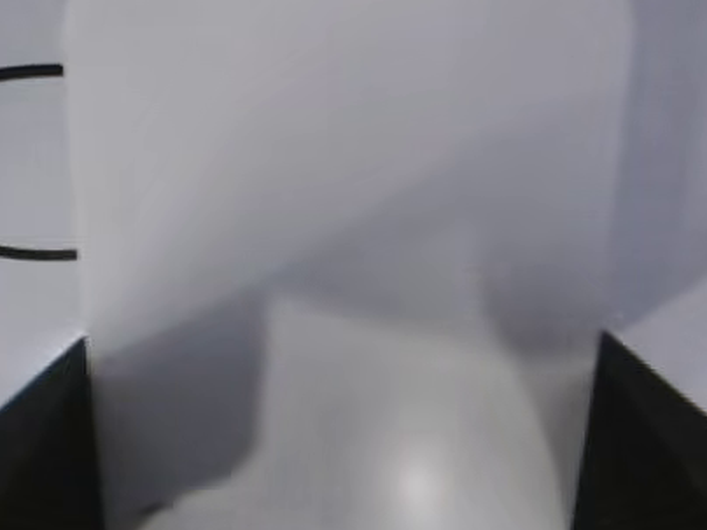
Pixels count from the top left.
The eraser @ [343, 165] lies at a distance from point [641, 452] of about 0.04 m.
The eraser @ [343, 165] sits 0.09 m from the camera.
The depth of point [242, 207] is 0.09 m.
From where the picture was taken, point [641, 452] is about 0.09 m away.
